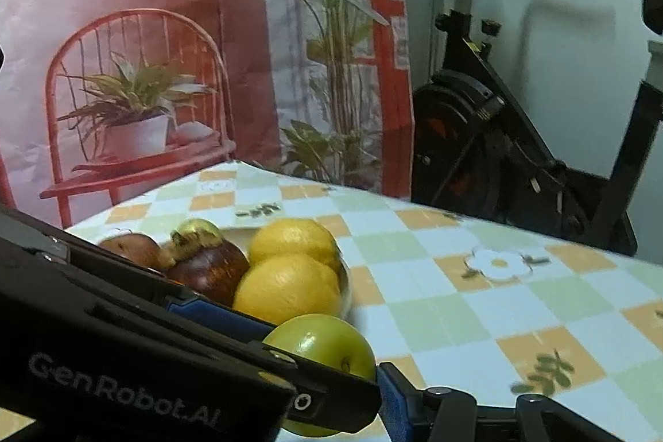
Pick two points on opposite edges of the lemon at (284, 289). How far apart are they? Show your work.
Real size ≈ 5.7 cm
Edges: (234, 298), (337, 280)
Size in the image = sqrt((337 - 234)^2 + (298 - 280)^2) = 105 px
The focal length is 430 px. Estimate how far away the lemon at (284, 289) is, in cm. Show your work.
Depth = focal length * real size / size in the image = 430 * 5.7 / 105 = 23.3 cm
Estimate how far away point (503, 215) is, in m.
1.068
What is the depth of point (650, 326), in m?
0.226
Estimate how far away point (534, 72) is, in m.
1.058
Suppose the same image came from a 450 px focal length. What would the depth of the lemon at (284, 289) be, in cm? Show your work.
Depth = focal length * real size / size in the image = 450 * 5.7 / 105 = 24.4 cm
